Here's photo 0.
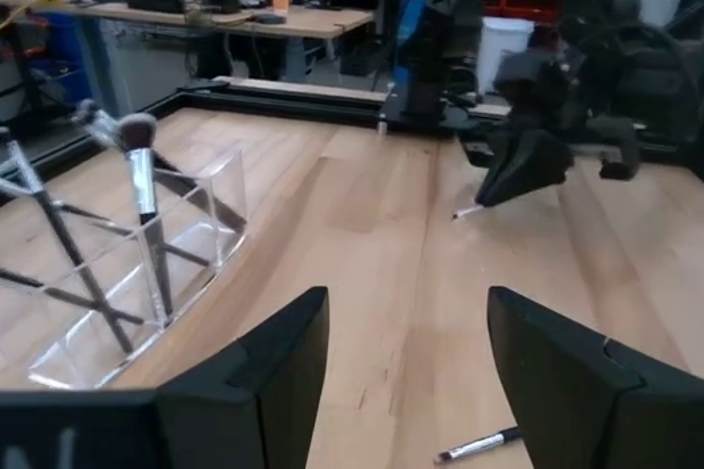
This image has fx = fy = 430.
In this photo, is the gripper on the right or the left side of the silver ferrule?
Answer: right
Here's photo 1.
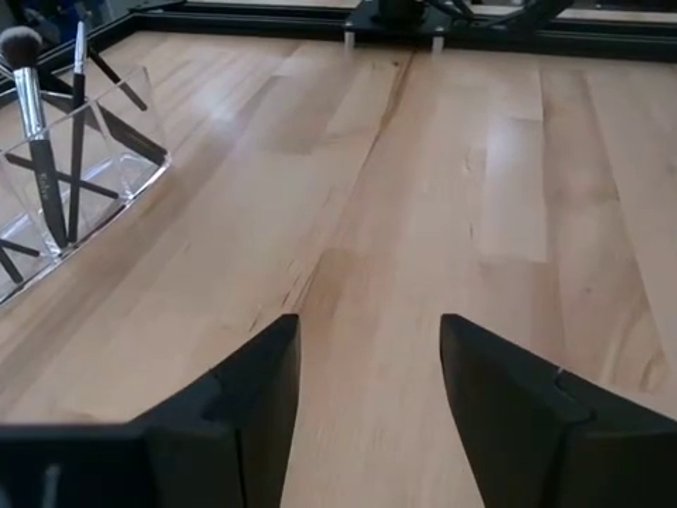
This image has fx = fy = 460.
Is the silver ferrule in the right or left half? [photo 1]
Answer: left
